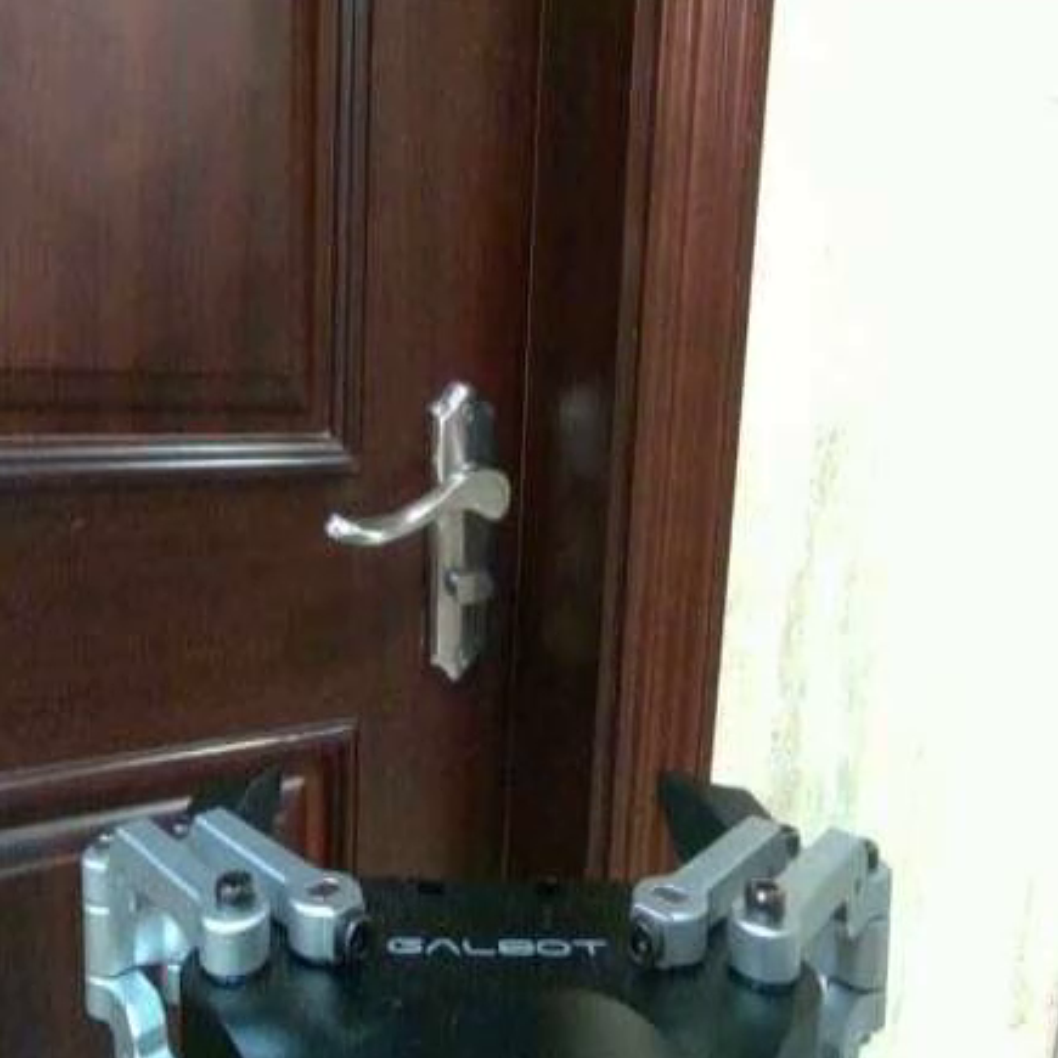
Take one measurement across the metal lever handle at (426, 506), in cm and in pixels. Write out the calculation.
Actual span ≈ 12.0 cm
Edges: (326, 529), (508, 488)
Apparent span = √((508 − 326)² + (529 − 488)²) = 187 px
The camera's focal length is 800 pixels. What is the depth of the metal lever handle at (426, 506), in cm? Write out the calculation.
Depth = focal length × actual span ÷ apparent span = 800 × 12.0 ÷ 187 = 51.3 cm
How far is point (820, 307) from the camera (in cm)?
53.4
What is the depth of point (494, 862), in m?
0.610
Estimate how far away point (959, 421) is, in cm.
60.7
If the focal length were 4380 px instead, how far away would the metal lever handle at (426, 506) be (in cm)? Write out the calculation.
Depth = focal length × actual span ÷ apparent span = 4380 × 12.0 ÷ 187 = 281.1 cm
